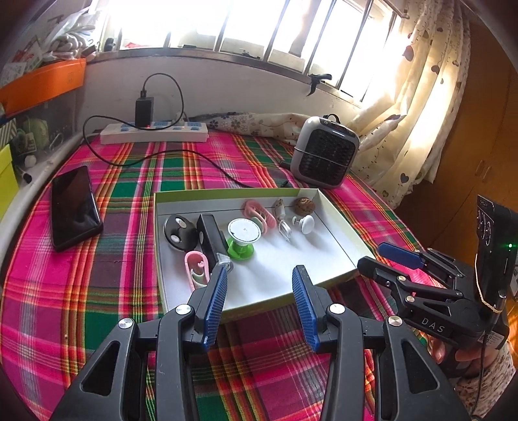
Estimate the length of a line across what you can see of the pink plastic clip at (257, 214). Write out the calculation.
Actual size ≈ 4.7 cm
Edge pixels: (245, 202), (271, 228)
Size in pixels = sqrt((271 - 245)^2 + (228 - 202)^2) = 37 px
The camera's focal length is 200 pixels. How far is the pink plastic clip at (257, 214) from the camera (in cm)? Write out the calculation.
Distance from the camera = focal length * actual size / size in pixels = 200 * 4.7 / 37 = 25.4 cm
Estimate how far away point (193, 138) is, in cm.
39.6
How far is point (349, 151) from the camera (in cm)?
33.1
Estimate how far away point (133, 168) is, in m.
0.278
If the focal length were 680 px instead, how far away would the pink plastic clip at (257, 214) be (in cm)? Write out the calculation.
Distance from the camera = focal length * actual size / size in pixels = 680 * 4.7 / 37 = 86.4 cm
